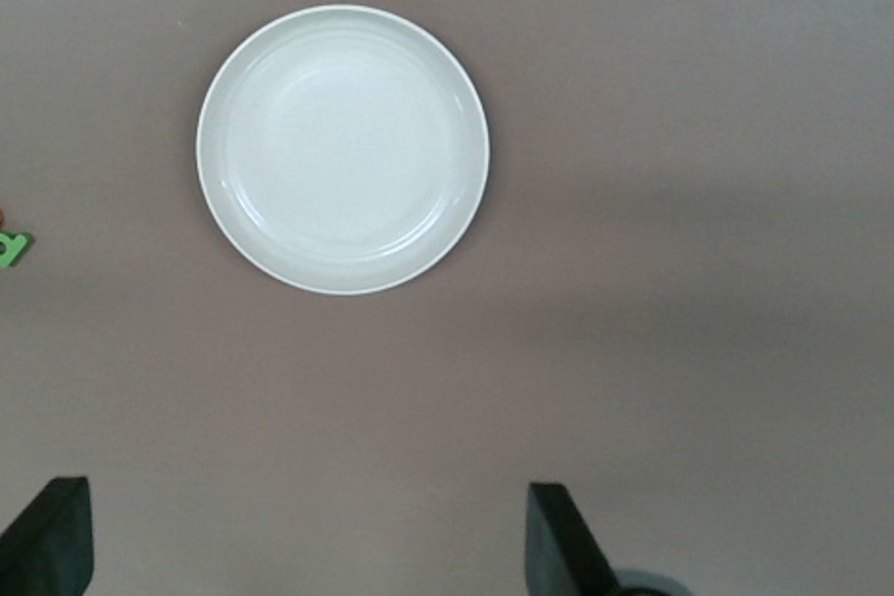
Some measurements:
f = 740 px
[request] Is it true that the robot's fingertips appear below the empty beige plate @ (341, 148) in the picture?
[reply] yes
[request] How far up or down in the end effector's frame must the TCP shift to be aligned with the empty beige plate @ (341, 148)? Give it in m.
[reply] up by 0.074 m
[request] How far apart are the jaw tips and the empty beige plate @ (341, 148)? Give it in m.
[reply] 0.378 m
